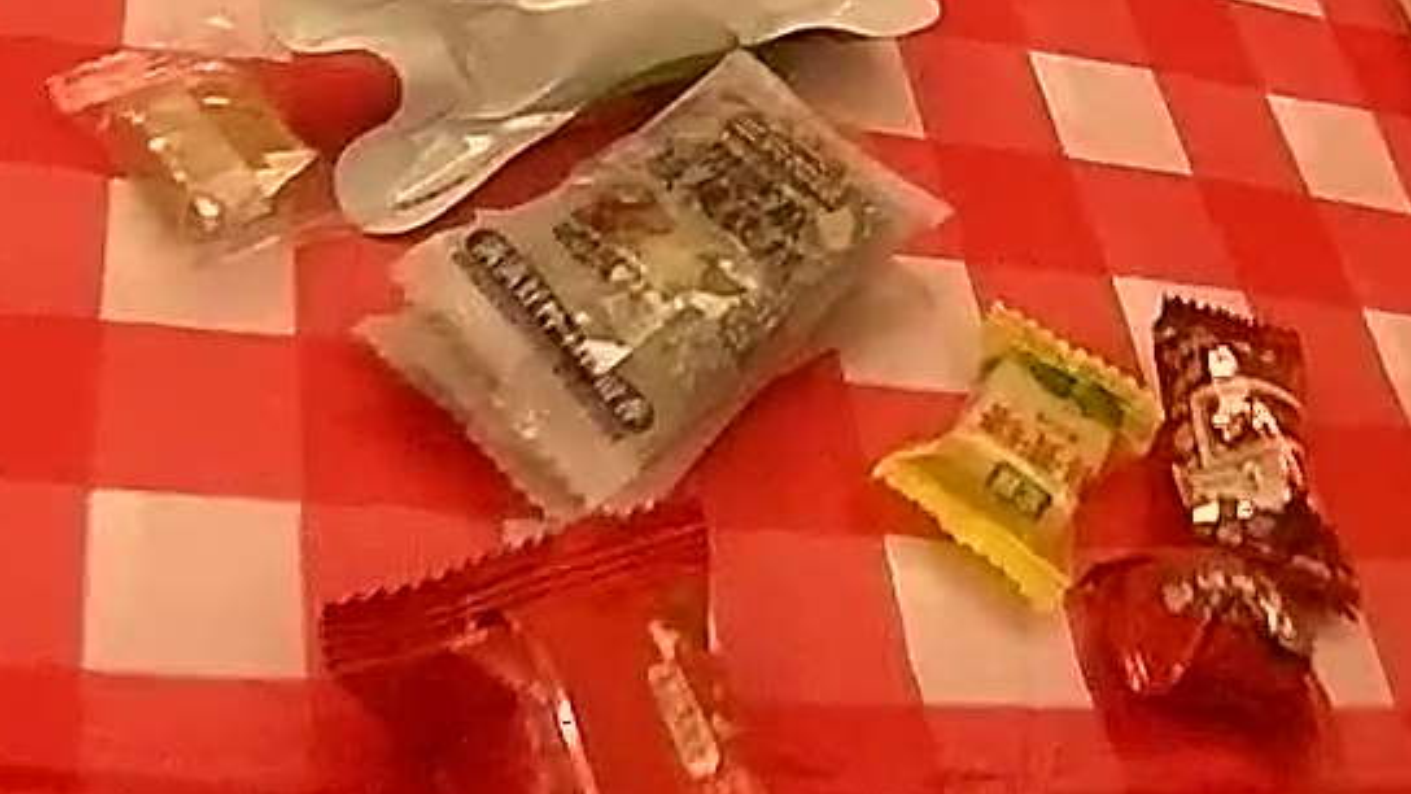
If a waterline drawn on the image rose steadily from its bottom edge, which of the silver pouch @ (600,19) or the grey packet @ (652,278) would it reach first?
the grey packet

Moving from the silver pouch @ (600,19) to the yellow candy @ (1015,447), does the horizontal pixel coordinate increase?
yes

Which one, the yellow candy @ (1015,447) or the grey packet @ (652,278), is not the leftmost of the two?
the yellow candy

